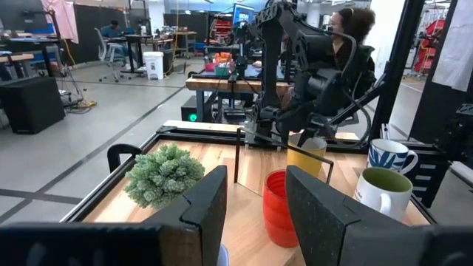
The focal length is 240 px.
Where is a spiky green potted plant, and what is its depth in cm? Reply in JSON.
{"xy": [166, 172], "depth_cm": 44.2}
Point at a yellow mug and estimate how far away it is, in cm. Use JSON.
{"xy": [314, 146], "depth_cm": 57.8}
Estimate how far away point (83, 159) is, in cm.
247.4
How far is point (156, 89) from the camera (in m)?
5.207
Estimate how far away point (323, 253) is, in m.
0.071
